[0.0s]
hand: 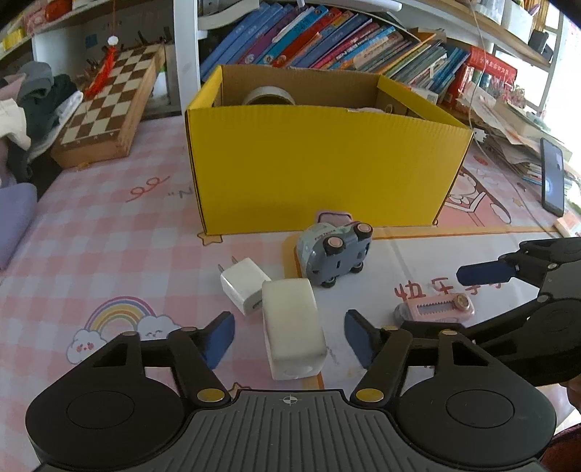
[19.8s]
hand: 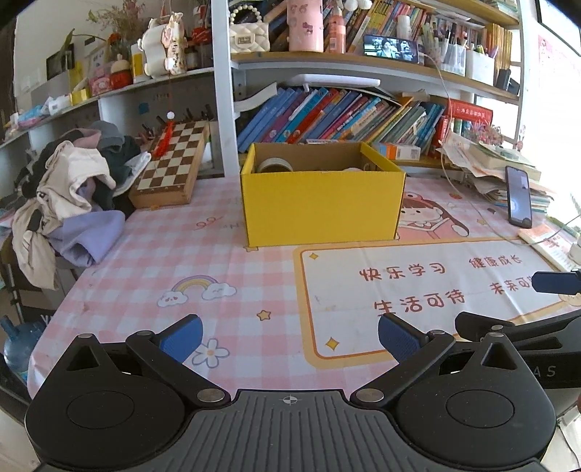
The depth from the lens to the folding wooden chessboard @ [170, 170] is 558 millimeters.
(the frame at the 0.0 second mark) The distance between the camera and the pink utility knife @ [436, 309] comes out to 184 millimeters.
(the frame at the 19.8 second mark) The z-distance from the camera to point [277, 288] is 340 millimeters.
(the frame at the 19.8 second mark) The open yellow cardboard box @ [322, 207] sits 384 millimeters from the camera.
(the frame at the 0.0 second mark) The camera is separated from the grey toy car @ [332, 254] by 186 millimeters.
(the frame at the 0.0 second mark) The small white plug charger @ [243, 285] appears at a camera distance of 178 millimeters.
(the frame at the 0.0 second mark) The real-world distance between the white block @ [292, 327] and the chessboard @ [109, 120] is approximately 399 millimeters.
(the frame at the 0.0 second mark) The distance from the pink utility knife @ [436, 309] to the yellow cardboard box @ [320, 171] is 140 millimeters.
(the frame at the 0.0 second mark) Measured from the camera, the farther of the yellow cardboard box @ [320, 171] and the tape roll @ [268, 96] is the tape roll.
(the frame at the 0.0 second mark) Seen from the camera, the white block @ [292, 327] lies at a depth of 143 millimeters.
